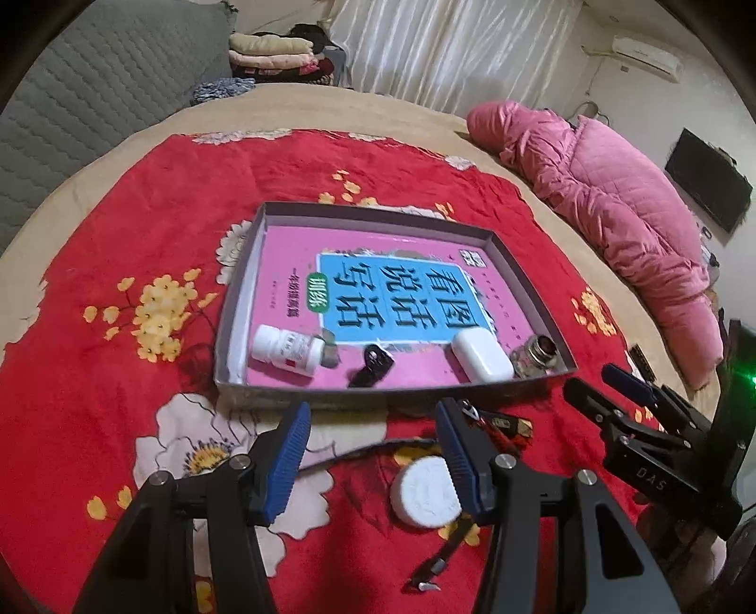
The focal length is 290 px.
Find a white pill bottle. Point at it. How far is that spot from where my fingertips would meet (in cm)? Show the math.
Where the fingertips would meet: pixel (374, 406), depth ~ 13.1 cm
White pill bottle: pixel (283, 349), depth ~ 18.2 cm
Ahead = object depth - fingertip depth = 18.2 - 13.1 = 5.1 cm
Right of the fingertips ~ -5.9 cm
Down from the fingertips ~ -2.2 cm
Total distance = sqrt(ahead**2 + right**2 + down**2) = sqrt(5.1**2 + (-5.9)**2 + (-2.2)**2) = 8.1 cm
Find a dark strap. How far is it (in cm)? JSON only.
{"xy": [449, 553], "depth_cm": 13.7}
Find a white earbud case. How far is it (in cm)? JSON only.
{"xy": [480, 354], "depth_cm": 22.4}
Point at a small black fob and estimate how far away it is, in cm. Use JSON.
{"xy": [373, 363], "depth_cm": 19.5}
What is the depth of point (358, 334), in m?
0.24
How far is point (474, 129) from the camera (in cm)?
86.0
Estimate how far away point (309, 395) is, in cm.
16.8
